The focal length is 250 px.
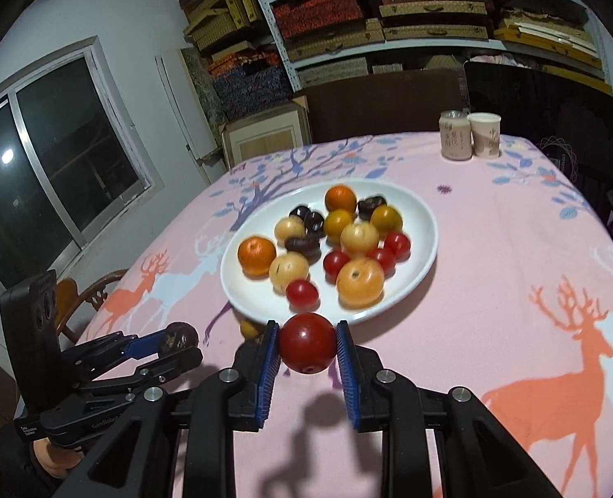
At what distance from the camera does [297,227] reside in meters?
0.319

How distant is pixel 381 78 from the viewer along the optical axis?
1.034m

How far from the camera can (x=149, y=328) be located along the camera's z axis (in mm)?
299

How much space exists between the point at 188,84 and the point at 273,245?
5.458 ft

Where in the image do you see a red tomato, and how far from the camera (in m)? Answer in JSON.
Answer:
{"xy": [307, 350], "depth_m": 0.104}

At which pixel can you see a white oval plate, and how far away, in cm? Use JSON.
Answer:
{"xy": [428, 247], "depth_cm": 23.1}

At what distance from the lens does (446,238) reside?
10.66 inches

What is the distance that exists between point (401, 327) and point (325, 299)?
8.2 cm

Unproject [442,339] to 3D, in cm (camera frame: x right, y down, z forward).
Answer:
(11.5, 7.5, 18.3)

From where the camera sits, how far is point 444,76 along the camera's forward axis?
88.1 centimetres

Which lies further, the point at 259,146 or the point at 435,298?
the point at 259,146

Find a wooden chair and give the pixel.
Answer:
(87, 295)

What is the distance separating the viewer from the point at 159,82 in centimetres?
112.7

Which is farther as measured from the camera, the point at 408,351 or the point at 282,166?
the point at 282,166

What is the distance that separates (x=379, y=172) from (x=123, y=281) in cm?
55.3

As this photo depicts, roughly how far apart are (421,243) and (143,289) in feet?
1.434

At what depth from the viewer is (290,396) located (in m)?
0.187

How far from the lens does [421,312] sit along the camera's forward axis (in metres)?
0.211

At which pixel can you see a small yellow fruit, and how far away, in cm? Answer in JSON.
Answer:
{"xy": [247, 328], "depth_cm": 23.2}

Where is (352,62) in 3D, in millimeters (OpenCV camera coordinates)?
(240, -1002, 1068)

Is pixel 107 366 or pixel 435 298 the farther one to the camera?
pixel 435 298
